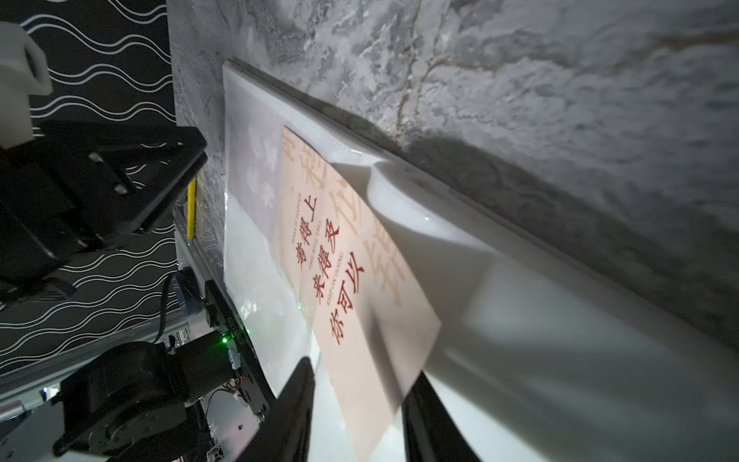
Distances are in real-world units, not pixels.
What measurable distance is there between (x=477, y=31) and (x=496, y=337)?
0.09m

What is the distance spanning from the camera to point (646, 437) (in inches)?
2.44

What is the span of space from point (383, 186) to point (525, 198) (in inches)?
1.86

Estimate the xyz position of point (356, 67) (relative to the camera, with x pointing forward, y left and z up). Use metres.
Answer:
(0.124, 0.001, 0.071)

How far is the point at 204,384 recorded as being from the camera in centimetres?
30.5

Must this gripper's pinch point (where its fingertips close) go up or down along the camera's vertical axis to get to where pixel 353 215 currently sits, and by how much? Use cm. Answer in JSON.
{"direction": "up", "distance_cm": 5.5}

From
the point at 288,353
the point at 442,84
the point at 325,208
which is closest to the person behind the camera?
the point at 442,84

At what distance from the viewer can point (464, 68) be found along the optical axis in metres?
0.09

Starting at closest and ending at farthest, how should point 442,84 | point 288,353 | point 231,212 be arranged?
point 442,84, point 288,353, point 231,212

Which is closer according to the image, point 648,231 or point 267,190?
point 648,231

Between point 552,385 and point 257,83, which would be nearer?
point 552,385

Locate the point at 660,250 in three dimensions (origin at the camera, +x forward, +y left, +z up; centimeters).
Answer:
(6.6, -7.8, -0.6)

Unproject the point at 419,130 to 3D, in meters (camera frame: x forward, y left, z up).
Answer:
(0.107, -0.025, 0.037)

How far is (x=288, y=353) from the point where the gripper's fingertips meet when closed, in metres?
0.14

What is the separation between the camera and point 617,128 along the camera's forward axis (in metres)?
0.07

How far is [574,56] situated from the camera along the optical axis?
7.1cm

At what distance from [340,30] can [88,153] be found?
0.16 metres

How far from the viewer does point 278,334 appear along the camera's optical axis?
8.80 inches

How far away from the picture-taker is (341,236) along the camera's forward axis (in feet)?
0.39

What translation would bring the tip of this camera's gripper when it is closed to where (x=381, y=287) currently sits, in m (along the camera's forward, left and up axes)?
(0.001, -0.008, 0.029)

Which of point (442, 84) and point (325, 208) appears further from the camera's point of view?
point (325, 208)

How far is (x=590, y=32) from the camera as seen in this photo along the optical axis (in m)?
0.07

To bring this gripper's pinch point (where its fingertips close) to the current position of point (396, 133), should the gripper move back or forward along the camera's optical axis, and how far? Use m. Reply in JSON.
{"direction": "forward", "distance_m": 0.021}

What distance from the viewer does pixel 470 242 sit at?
0.08 meters

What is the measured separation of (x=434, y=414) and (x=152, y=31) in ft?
1.69

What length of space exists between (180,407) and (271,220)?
0.24 meters
